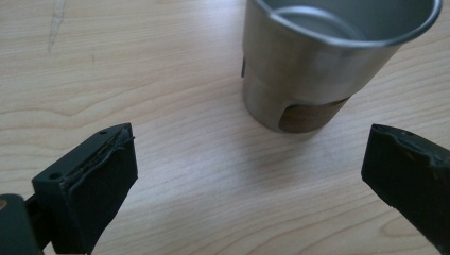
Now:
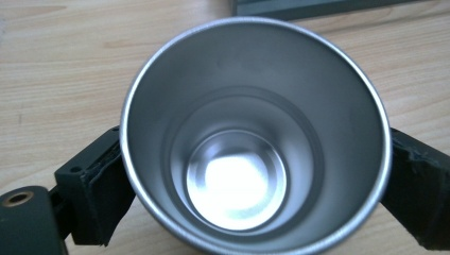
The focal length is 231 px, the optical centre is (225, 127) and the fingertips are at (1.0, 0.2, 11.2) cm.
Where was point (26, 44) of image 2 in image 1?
[87, 3]
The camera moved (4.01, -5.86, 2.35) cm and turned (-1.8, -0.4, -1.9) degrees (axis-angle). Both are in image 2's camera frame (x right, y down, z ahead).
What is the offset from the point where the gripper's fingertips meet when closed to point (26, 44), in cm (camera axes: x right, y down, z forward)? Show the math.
In image 1: (87, 3)
Lens distortion: small
Corrected for the turn = (87, 3) rotated by (1.8, 0.4, 1.9) degrees = (91, -11)
Shift in x = 91 - 26 = 65 px
Pixels from centre = 91 - 225 = -134 px
Depth = (focal length * move right - pixels from centre * move ahead) / shift = (231 * 4.01 - (-134) * 2.35) / 65 = (926.31 - (-314.9)) / 65 = 1241.21 / 65 = 19.1 cm
Right of the camera ≈ -16.6 cm
Down from the camera ≈ -7.0 cm
From the fingertips = (right, down, depth) - fingertips = (-16.6, -7.0, 19.1) - (1.0, 0.2, 11.2) = (-17.6, -7.2, 7.9) cm
Would the fingertips close on that exact spot? no
